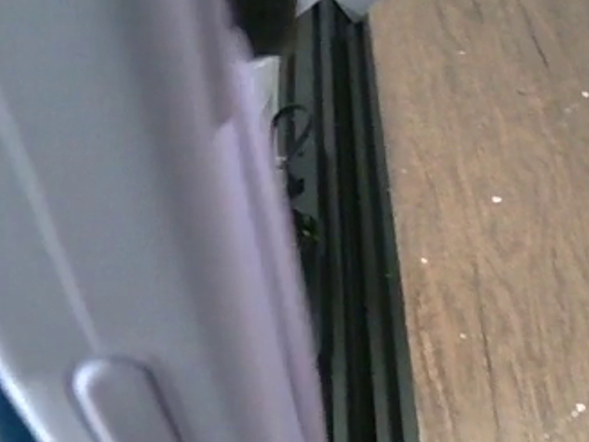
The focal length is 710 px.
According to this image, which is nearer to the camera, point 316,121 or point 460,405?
point 460,405

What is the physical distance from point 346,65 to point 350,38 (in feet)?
0.139

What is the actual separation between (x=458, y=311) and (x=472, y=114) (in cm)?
14.7

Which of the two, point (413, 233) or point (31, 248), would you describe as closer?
point (31, 248)

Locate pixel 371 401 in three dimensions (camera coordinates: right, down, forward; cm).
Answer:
(4.4, 10.2, 38.9)

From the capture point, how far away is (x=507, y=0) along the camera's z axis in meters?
0.508

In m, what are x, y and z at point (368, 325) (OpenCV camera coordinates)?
(0.045, 0.064, 0.423)

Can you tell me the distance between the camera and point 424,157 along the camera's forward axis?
472 millimetres

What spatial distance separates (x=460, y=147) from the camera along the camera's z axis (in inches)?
17.95

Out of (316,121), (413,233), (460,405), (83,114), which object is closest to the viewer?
(83,114)

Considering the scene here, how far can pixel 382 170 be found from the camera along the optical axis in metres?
0.495

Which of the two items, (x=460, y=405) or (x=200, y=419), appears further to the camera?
(x=460, y=405)

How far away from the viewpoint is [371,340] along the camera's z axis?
0.412 m

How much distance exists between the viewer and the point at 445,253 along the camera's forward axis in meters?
0.412

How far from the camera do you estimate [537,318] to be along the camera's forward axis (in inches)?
13.67

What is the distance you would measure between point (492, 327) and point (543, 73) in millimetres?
177

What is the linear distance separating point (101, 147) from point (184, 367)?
0.59 inches

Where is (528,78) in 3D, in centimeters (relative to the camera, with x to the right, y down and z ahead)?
(14.8, -9.0, 45.0)

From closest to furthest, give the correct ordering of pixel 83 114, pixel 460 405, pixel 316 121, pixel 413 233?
pixel 83 114, pixel 460 405, pixel 413 233, pixel 316 121

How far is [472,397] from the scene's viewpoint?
1.133 feet

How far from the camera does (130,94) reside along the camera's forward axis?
3.6cm

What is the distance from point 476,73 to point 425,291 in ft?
0.554
